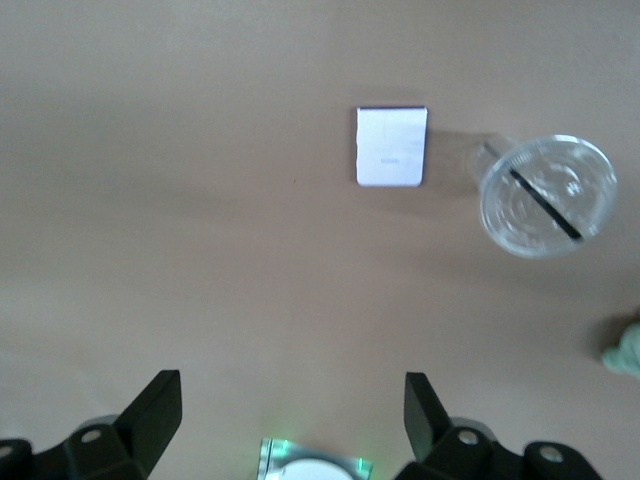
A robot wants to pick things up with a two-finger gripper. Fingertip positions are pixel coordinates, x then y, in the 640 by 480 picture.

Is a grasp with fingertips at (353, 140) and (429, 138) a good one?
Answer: Yes

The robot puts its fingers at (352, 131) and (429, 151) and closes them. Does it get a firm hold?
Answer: Yes

